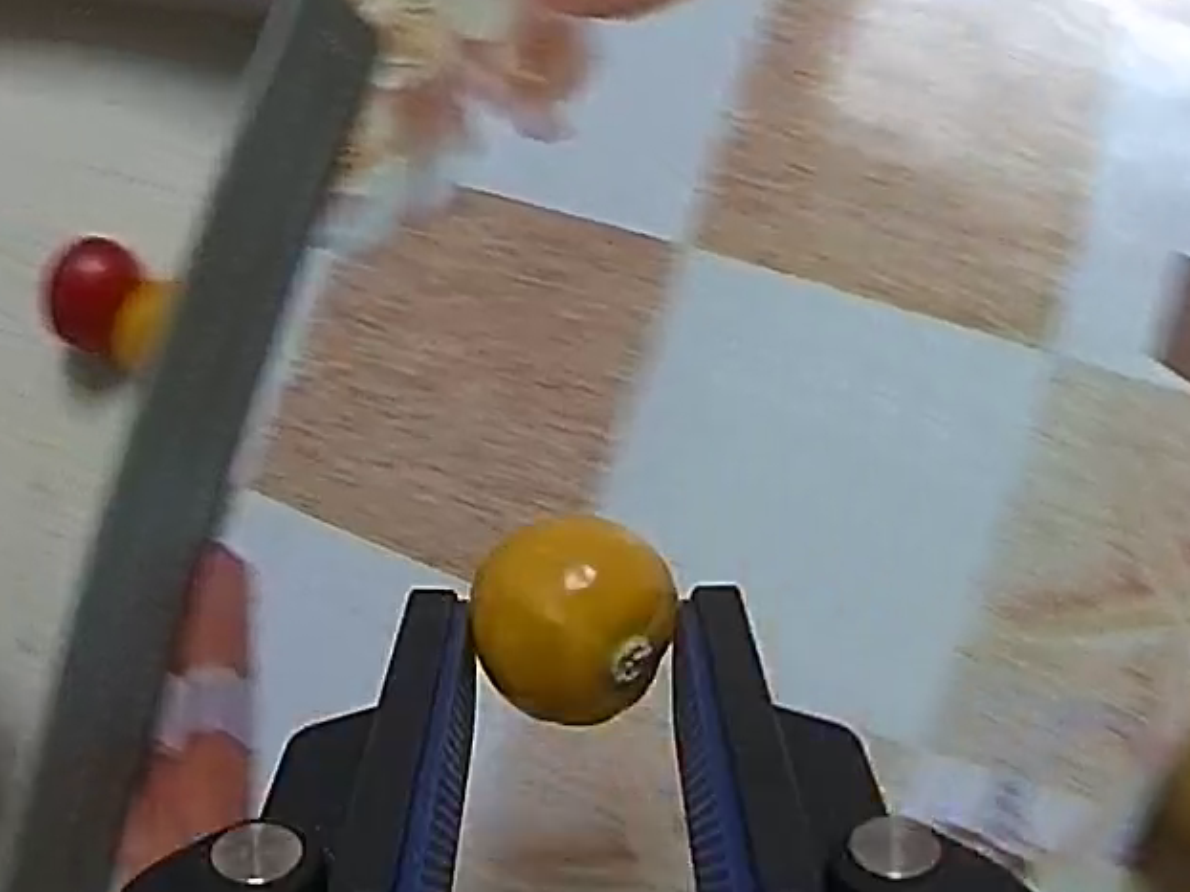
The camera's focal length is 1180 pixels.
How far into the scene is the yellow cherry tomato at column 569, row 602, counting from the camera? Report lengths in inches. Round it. around 4 in
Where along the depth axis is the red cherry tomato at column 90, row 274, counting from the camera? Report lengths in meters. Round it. around 0.21 m
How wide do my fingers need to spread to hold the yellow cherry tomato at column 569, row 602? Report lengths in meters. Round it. around 0.02 m
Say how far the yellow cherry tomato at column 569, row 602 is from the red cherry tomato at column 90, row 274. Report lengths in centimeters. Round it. around 13 cm
